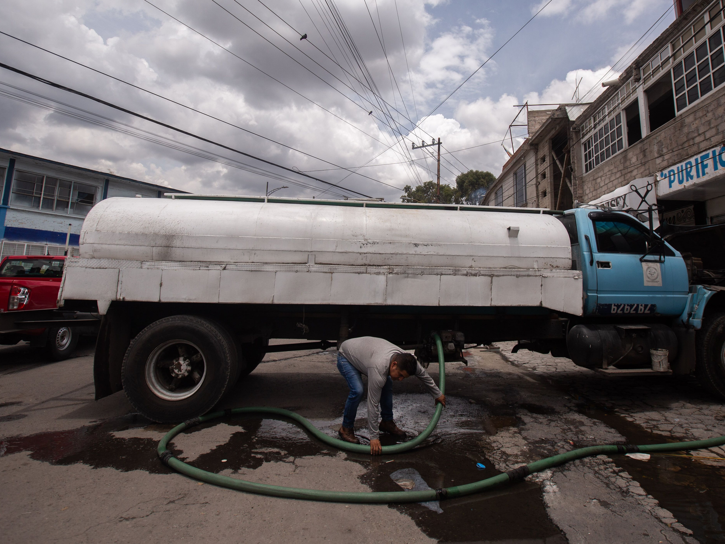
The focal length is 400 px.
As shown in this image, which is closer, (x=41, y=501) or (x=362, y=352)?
(x=41, y=501)

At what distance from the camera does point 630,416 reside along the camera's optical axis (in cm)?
421

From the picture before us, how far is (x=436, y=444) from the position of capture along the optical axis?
3.67 meters

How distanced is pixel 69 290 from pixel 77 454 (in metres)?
1.58

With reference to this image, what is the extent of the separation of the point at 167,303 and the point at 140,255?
573 millimetres

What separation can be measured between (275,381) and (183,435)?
2.22 m

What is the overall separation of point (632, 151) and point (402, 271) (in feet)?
33.3

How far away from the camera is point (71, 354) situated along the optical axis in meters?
8.14

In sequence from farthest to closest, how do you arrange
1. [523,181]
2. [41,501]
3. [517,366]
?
[523,181], [517,366], [41,501]

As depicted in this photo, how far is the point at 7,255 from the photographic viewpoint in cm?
1820

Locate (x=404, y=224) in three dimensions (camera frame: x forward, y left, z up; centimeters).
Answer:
(449, -50, 55)

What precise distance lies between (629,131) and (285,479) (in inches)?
515

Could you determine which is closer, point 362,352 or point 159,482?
point 159,482

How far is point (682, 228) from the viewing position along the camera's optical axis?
212 inches

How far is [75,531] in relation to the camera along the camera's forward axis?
2438 mm

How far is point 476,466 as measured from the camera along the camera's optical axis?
3165mm

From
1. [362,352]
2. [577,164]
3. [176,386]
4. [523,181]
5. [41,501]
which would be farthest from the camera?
[523,181]

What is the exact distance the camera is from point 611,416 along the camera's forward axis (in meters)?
4.25

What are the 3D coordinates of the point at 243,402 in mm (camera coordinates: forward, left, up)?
(5071, 1428, -1606)

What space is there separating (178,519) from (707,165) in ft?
33.1

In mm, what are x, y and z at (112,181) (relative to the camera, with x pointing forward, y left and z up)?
(23851, 13865, 5116)

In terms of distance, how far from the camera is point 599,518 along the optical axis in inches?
93.3

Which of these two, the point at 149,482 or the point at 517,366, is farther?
the point at 517,366
